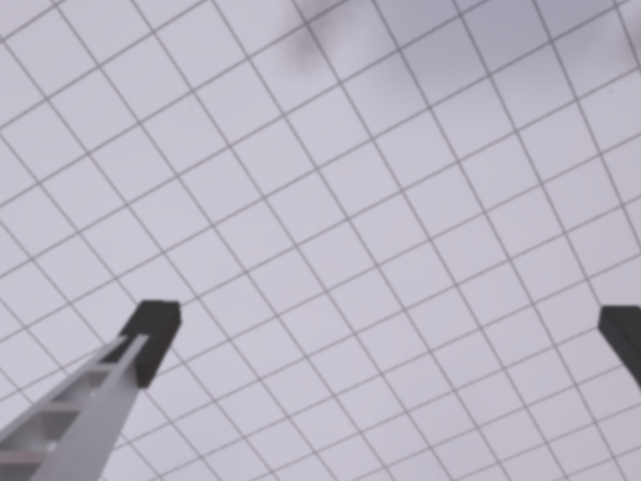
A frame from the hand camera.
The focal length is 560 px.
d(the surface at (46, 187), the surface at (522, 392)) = 23 centimeters.
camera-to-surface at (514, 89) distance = 21 centimeters.
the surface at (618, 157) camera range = 22 centimeters.
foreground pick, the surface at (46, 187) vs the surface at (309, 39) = The surface at (309, 39).
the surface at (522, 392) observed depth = 27 centimeters.
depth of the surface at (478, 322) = 26 centimeters.
